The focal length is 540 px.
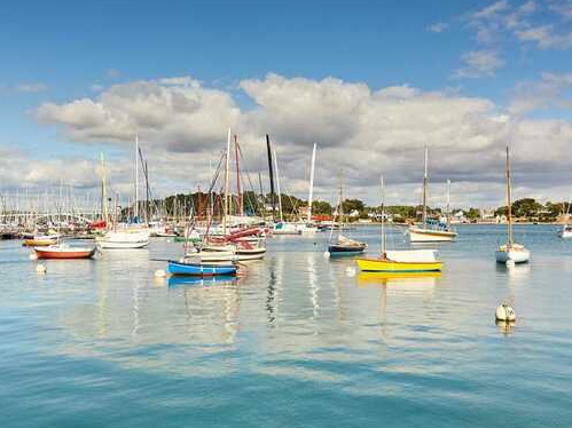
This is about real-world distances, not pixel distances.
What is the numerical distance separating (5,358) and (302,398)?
13.5 metres

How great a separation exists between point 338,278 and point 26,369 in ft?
119

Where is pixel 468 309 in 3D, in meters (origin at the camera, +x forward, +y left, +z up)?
(35.69, -11.85, -6.24)

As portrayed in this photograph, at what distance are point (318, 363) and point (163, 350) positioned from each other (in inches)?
275

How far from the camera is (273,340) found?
2607 centimetres

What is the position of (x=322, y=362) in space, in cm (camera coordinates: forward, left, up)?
(2215, -149, -607)

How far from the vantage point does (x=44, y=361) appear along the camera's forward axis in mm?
22280

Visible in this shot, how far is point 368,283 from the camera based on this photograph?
163 feet

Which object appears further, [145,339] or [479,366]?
[145,339]

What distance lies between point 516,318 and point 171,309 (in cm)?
2120

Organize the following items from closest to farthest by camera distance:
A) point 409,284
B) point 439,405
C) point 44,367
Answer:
point 439,405
point 44,367
point 409,284

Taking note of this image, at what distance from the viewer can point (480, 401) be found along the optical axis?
58.2 ft

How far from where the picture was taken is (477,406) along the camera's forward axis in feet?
56.4

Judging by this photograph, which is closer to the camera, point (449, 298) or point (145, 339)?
point (145, 339)

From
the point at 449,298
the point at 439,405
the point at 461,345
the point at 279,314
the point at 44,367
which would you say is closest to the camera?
the point at 439,405

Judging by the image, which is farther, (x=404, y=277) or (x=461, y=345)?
(x=404, y=277)

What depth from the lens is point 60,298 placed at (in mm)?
40759

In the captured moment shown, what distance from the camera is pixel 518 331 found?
28.8 meters

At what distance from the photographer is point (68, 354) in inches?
918

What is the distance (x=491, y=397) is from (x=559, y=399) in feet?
7.09

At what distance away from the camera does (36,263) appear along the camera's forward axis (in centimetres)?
7079

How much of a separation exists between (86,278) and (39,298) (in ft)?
44.2

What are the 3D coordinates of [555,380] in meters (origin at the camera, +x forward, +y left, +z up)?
(20.12, -9.79, -6.08)
